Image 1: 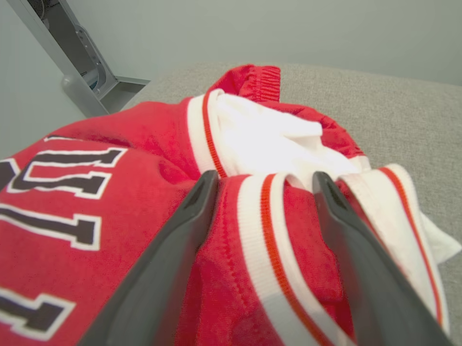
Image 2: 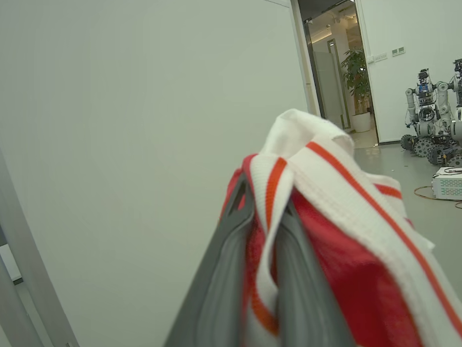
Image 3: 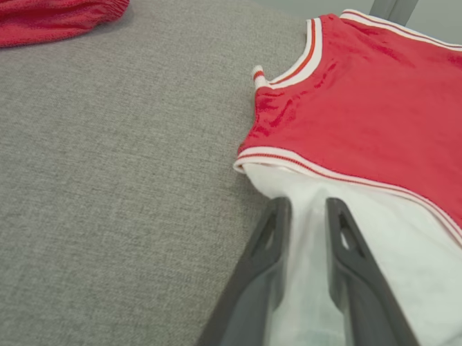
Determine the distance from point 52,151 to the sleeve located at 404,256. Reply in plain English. Close to 164 millimeters.
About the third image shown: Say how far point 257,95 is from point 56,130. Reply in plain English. 103 millimeters or so.
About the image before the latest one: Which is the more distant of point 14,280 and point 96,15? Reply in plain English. Point 96,15.
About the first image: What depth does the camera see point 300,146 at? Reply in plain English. Maybe 113 millimeters.
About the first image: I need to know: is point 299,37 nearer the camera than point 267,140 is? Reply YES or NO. NO.
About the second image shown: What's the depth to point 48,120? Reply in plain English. It's roughly 454 millimeters from the lens.
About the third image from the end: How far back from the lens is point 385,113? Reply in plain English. Maybe 189 millimeters.
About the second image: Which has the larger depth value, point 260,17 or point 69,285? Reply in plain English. Looks like point 260,17.
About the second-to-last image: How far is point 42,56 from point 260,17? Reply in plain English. Around 671 millimeters.
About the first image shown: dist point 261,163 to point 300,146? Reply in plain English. I'd say 24 millimeters.
